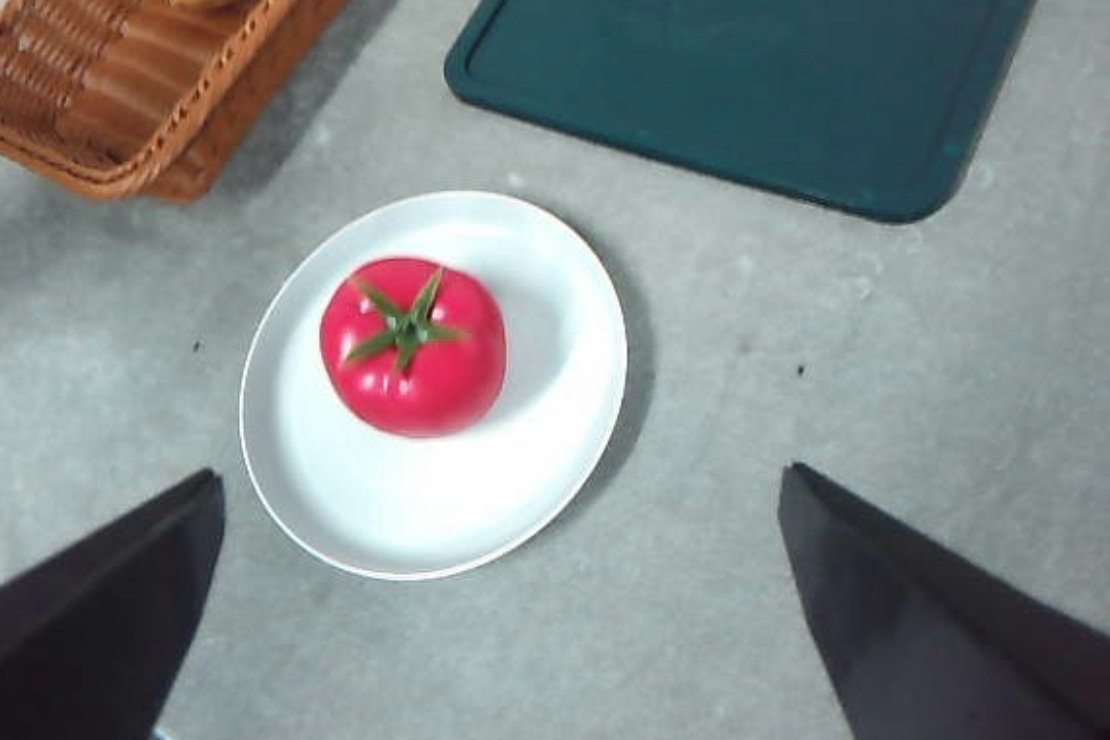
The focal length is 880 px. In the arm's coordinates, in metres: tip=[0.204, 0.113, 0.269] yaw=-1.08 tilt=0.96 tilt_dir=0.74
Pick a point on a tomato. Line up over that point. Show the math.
Tomato: pixel (413, 345)
Spot straight below the gripper: (717, 696)
Offset right in the image: about -0.099 m
Offset up in the image: about 0.124 m
Image right, in the arm's axes = (cos(yaw), sin(yaw)) = (cos(-1.08), sin(-1.08)) = (0.471, -0.882)
Image up, in the arm's axes = (-sin(yaw), cos(yaw)) = (0.882, 0.471)
Move = offset right * image right + offset up * image up = -0.099 * (0.471, -0.882) + 0.124 * (0.882, 0.471) = (0.063, 0.146) m
Goal = tip + move = (0.204, 0.113) + (0.063, 0.146) = (0.267, 0.259) m
Distance to move = sqrt(0.063^2 + 0.146^2) = 0.159 m
Lined up before moving (within 0.02 m)? 0.159 >= 0.02, so no
